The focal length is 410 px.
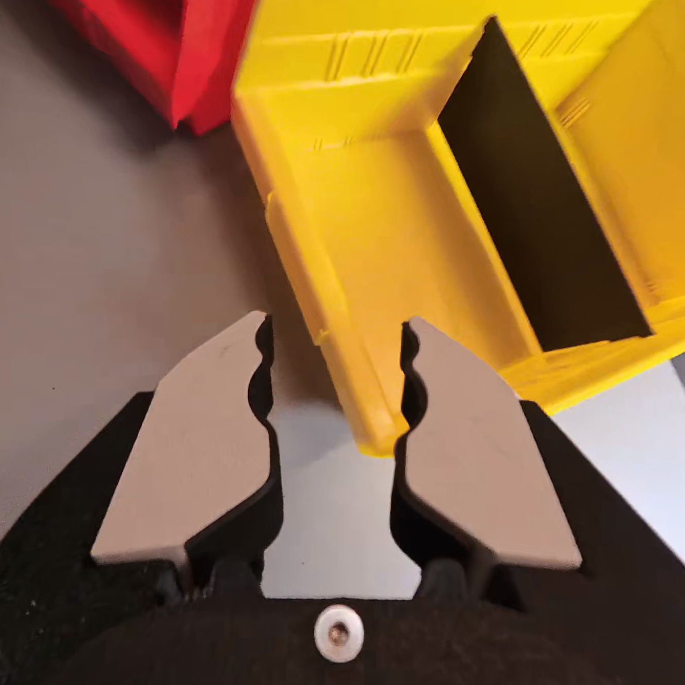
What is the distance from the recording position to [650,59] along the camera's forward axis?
28.8cm

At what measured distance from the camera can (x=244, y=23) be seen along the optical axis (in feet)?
0.644

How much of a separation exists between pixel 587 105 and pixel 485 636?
40.3 cm

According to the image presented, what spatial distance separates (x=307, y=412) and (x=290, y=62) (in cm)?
18.5

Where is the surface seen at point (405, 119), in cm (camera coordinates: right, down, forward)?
(4.4, -15.4, 28.7)

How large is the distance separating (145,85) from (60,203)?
0.079 metres

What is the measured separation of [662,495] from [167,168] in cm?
39.2

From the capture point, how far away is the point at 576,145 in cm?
35.0

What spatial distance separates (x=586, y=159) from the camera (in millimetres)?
347

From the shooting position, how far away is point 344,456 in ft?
0.772

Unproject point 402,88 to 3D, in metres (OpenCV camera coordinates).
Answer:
(0.037, -0.158, 0.258)

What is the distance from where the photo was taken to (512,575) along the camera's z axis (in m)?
0.060

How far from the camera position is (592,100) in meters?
0.329

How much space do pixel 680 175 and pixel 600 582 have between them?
0.344 m

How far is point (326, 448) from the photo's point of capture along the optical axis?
0.768 feet

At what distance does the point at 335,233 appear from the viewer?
26.8 cm

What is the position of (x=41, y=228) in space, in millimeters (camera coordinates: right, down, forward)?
(-162, -61, 222)
